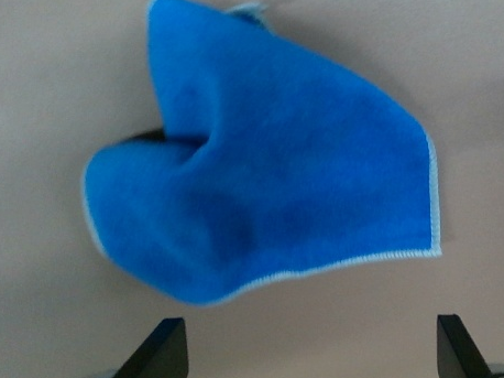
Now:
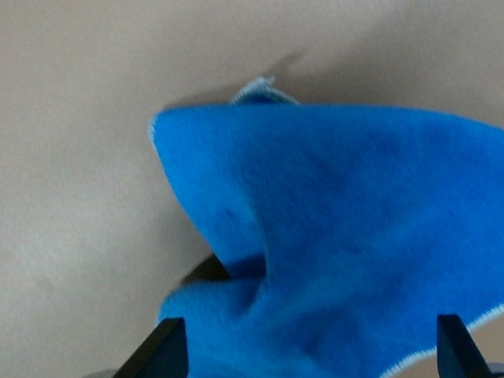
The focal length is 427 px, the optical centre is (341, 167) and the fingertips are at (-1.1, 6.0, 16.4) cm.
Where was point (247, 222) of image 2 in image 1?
[204, 103]
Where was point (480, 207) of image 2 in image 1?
[378, 172]
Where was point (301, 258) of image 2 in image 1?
[238, 141]
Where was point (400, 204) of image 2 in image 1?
[321, 141]
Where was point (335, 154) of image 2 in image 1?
[289, 81]
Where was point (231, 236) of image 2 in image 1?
[186, 111]
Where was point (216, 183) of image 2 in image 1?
[191, 65]
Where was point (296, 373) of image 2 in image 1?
[191, 241]
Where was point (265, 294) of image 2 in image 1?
[200, 157]
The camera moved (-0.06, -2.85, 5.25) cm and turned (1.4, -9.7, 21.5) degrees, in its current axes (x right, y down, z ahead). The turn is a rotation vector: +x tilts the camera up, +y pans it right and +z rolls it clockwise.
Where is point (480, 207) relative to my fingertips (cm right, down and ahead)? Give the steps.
Same point in image 1: (378, 172)
Lens distortion: small
Without the rotation = (378, 172) rotated by (-1.4, 9.7, -21.5) degrees = (452, 154)
Shift in y = 154 − 207 = -53 px
Pixels from centre = 154 − 167 = -13 px
Depth = (focal length × move down − pixels from centre × move ahead) / shift = (427 × (-2.85) − (-13) × 5.25) / (-53) = (-1216.95 − (-68.25)) / (-53) = -1148.7 / (-53) = 21.7 cm
Right of the camera = (x − centre x) × depth / focal length = (480 − 341) × 21.7 / 427 = 7.1 cm
Down from the camera = (y − centre y) × depth / focal length = (207 − 167) × 21.7 / 427 = 2.0 cm
From the fingertips = (right, down, depth) − fingertips = (7.1, 2.0, 21.7) − (-1.1, 6.0, 16.4) = (8.2, -4.0, 5.3) cm
Would the fingertips close on that exact spot? no
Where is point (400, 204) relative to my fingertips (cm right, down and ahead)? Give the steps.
Same point in image 1: (321, 141)
Lens distortion: small
Without the rotation = (321, 141) rotated by (-1.4, 9.7, -21.5) degrees = (386, 147)
Shift in y = 147 − 204 = -57 px
Pixels from centre = 147 − 167 = -20 px
Depth = (focal length × move down − pixels from centre × move ahead) / shift = (427 × (-2.85) − (-20) × 5.25) / (-57) = (-1216.95 − (-105)) / (-57) = -1111.95 / (-57) = 19.5 cm
Right of the camera = (x − centre x) × depth / focal length = (400 − 341) × 19.5 / 427 = 2.7 cm
Down from the camera = (y − centre y) × depth / focal length = (204 − 167) × 19.5 / 427 = 1.7 cm
From the fingertips = (right, down, depth) − fingertips = (2.7, 1.7, 19.5) − (-1.1, 6.0, 16.4) = (3.8, -4.3, 3.1) cm
Would the fingertips close on that exact spot? no
